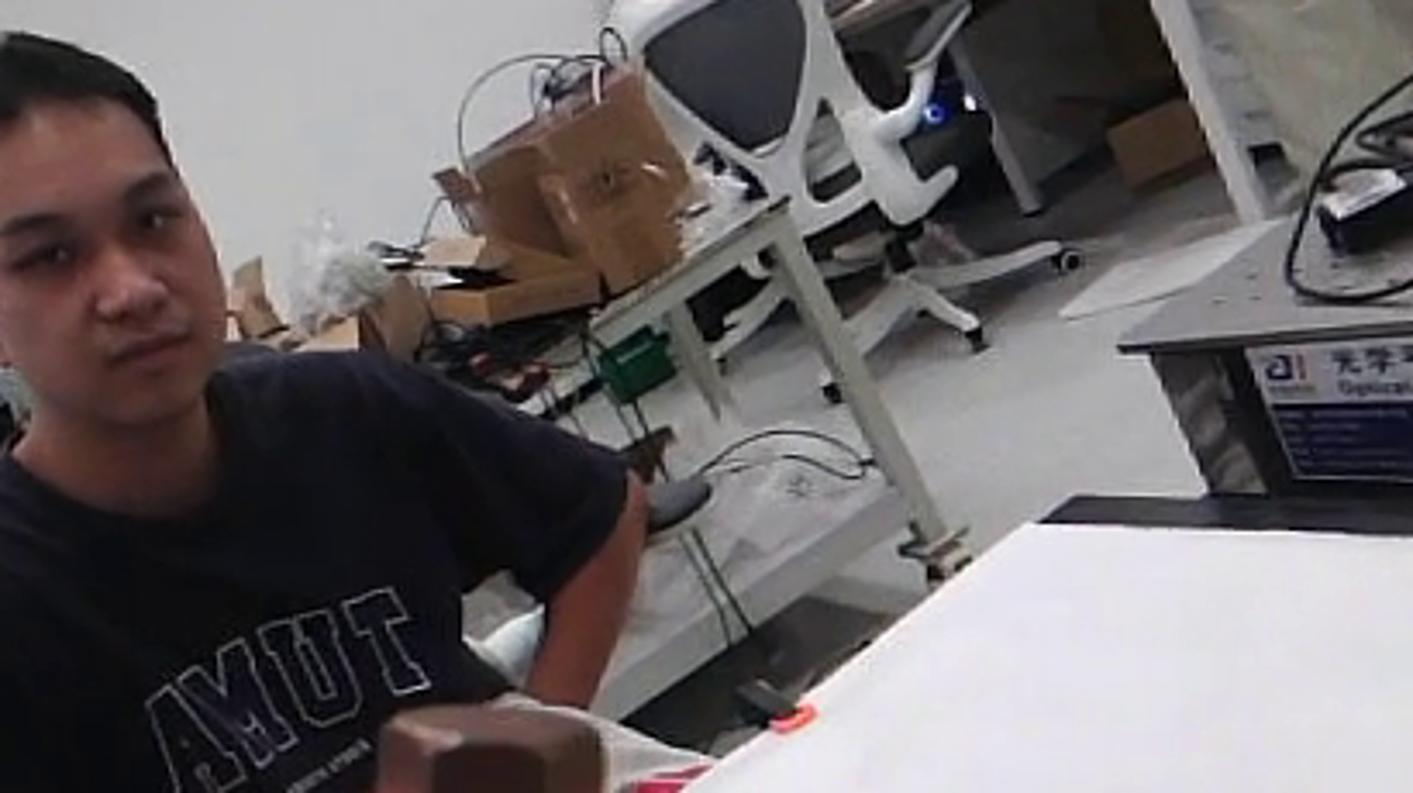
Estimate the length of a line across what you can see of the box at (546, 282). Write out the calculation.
Real size ≈ 20.3 cm
Edge pixels: (449, 282), (601, 282)
Size in pixels = 601 - 449 = 152 px
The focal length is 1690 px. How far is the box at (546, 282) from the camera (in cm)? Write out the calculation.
Depth = focal length × real size / size in pixels = 1690 × 20.3 / 152 = 225.7 cm
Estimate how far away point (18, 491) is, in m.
1.139
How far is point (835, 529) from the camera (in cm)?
239.7
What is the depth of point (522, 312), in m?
2.235
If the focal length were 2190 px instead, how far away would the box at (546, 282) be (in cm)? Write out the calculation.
Depth = focal length × real size / size in pixels = 2190 × 20.3 / 152 = 292.5 cm
